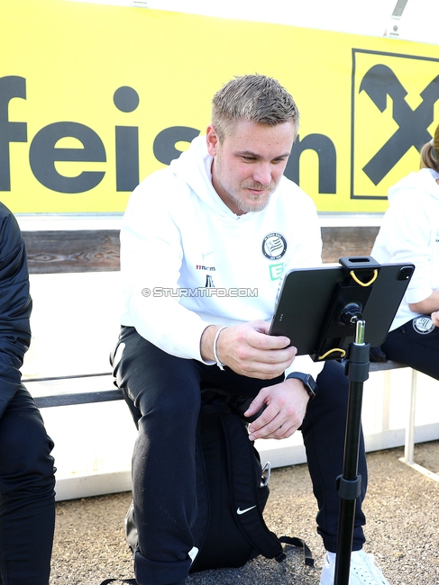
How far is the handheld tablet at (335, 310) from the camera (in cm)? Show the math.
Opposite edges: (269, 334), (414, 265)
Actual span ≈ 33.6 cm
Span in the image = √((414 − 269)² + (334 − 265)²) = 161 px
Focal length ≈ 650 px
Depth = focal length × actual span ÷ span in the image = 650 × 33.6 ÷ 161 = 135.7 cm
